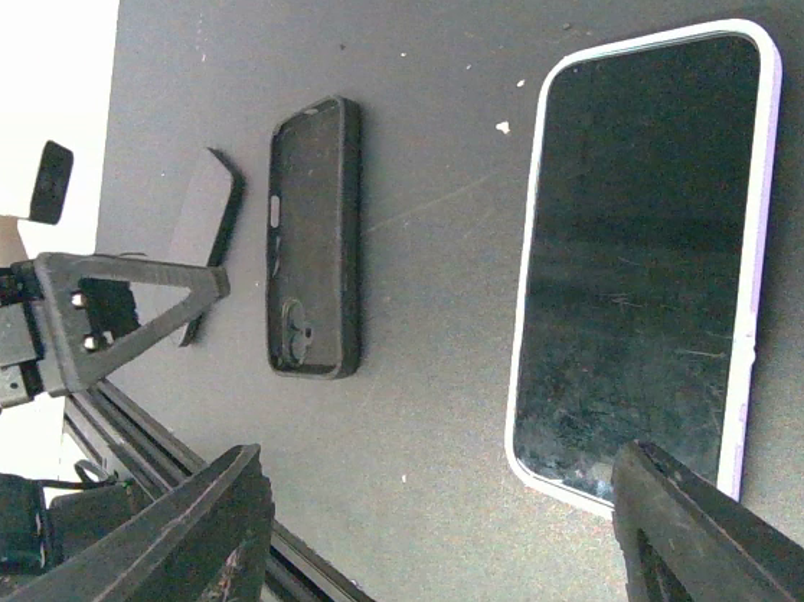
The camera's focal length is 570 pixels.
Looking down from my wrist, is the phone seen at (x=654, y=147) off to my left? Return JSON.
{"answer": false}
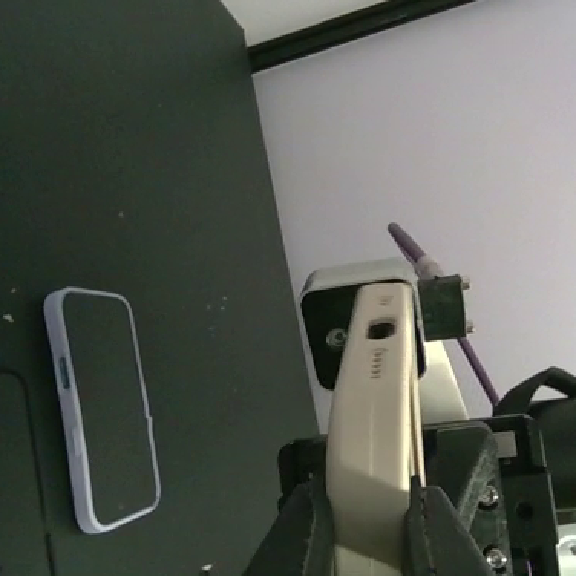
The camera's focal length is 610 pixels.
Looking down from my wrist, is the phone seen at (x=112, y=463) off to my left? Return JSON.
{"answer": true}
